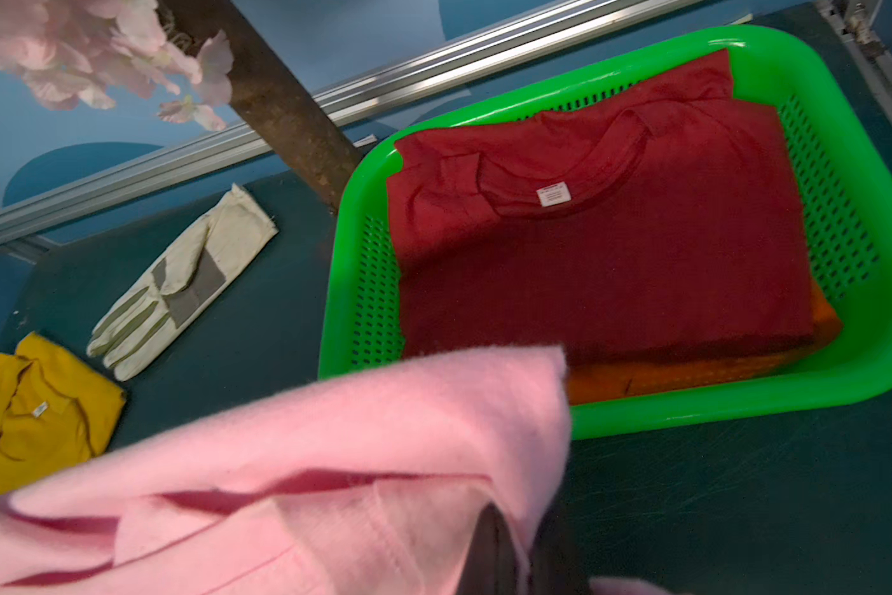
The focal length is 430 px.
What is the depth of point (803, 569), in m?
0.263
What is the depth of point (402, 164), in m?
0.384
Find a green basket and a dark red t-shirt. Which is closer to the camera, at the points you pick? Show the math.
Green basket: pixel (875, 259), depth ≈ 24.2 cm
Dark red t-shirt: pixel (663, 268), depth ≈ 32.5 cm
Comparison: 24.2 < 32.5
Answer: green basket
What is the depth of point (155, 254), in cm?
60.5
